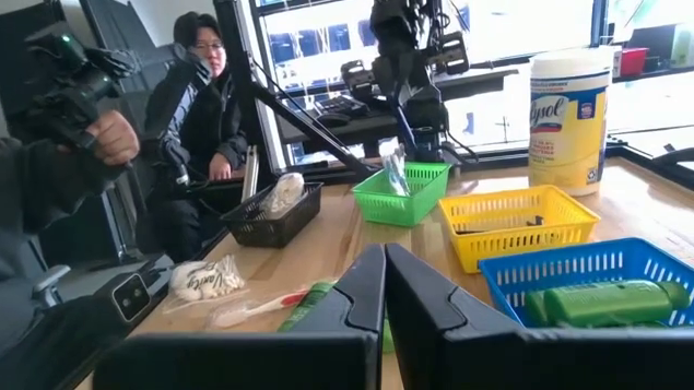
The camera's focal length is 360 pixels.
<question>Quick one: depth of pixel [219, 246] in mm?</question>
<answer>569</answer>
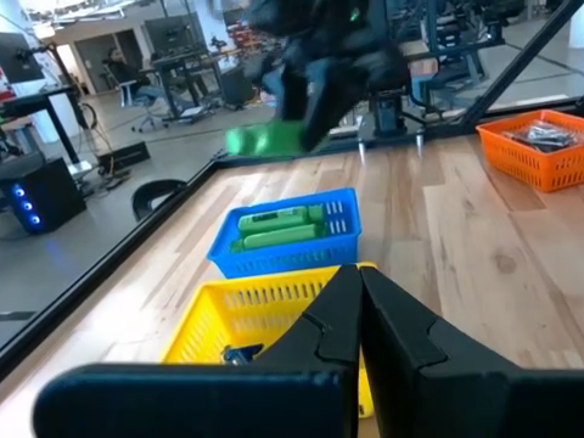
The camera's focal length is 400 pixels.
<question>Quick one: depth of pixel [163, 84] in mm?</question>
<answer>4704</answer>
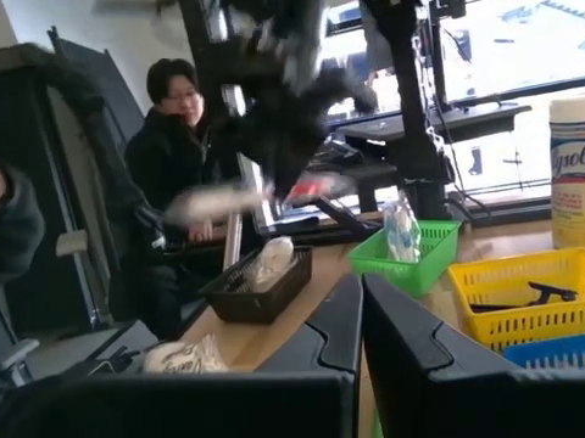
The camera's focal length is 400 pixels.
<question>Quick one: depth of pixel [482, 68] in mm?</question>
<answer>3100</answer>
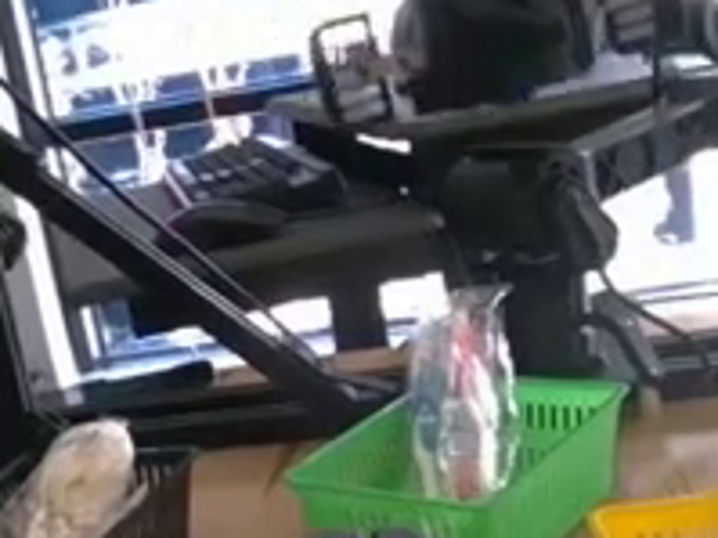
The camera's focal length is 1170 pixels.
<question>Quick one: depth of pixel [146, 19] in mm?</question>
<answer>3464</answer>
